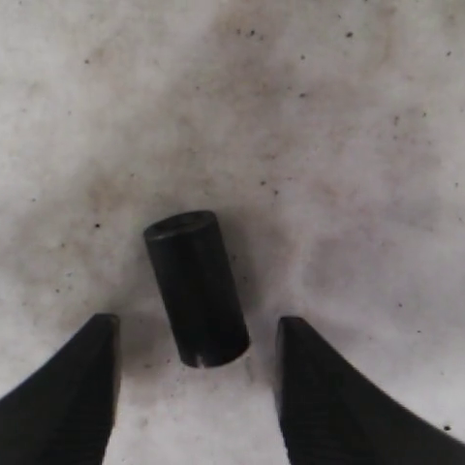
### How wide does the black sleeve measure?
about 1.7cm

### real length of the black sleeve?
about 3.6cm

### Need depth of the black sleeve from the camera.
about 10.7cm

